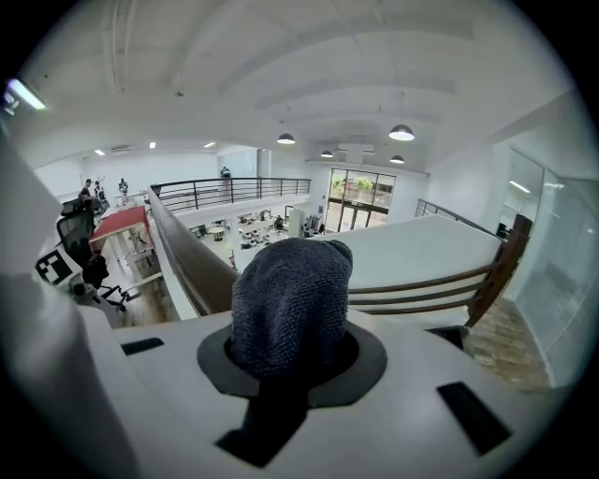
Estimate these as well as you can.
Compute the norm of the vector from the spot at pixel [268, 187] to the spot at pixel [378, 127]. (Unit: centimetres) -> About 468.1 centimetres apart.
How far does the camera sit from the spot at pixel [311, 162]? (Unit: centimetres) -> 723.7 centimetres.
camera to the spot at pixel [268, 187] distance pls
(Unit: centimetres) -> It's 582.0 centimetres away.
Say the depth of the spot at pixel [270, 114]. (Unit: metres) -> About 3.560 metres.
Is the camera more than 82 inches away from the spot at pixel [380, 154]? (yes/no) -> yes
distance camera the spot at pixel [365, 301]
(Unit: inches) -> Roughly 62.7 inches.
